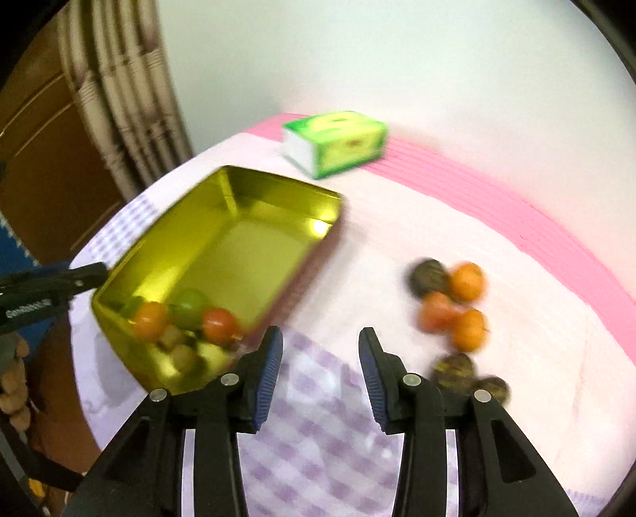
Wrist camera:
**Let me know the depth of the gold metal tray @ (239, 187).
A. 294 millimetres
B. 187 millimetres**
A.

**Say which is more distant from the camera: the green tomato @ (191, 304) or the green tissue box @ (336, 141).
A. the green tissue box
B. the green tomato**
A.

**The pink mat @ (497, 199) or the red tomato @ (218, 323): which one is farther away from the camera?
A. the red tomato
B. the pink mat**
B.

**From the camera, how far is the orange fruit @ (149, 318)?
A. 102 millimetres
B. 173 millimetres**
B.

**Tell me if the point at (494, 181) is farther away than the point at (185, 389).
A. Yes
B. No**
A.

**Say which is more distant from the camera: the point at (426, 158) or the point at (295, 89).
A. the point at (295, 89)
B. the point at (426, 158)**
A.

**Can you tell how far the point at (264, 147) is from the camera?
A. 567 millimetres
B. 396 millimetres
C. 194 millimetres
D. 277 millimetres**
B.

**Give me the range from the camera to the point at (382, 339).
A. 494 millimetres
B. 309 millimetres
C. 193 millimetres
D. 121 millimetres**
C.

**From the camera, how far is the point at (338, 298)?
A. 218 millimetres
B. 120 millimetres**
A.

